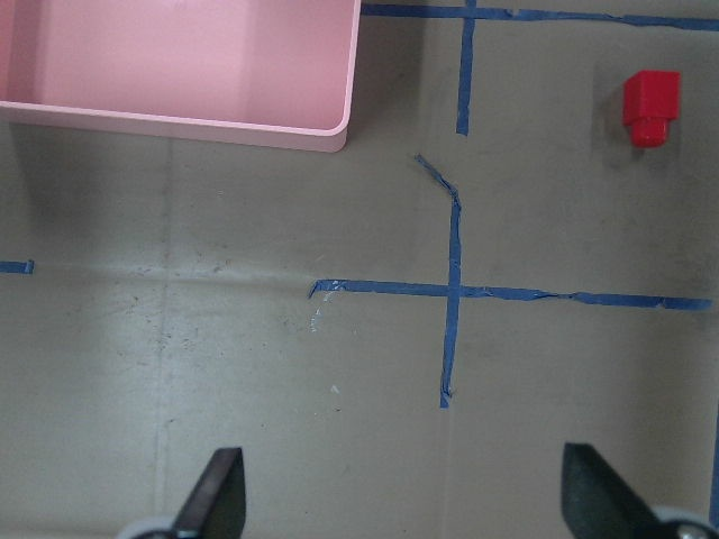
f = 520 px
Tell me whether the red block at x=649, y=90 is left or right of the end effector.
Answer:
right
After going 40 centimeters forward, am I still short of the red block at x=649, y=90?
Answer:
no
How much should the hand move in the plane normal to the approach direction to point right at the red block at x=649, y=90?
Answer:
right: 21.5 centimeters / up: 17.1 centimeters
